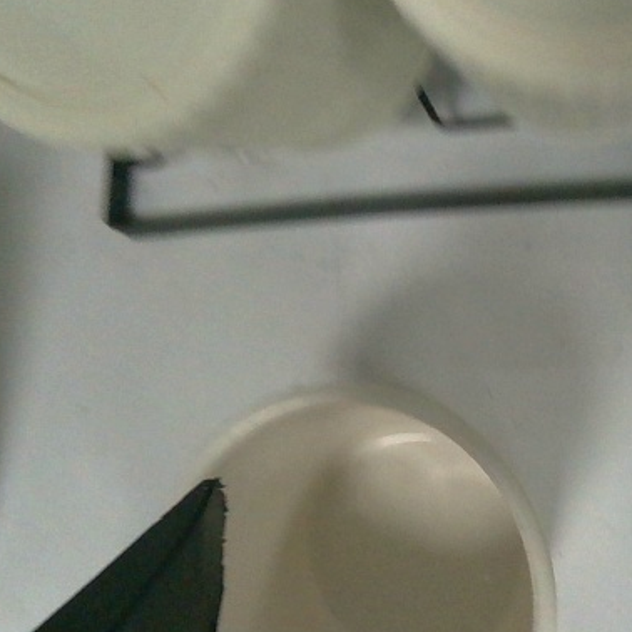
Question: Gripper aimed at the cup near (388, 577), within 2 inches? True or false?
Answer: False

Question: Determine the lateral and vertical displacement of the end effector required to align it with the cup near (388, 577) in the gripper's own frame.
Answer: Left 0.6 inches; down 4.4 inches

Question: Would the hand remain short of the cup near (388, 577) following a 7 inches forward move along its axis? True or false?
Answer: False

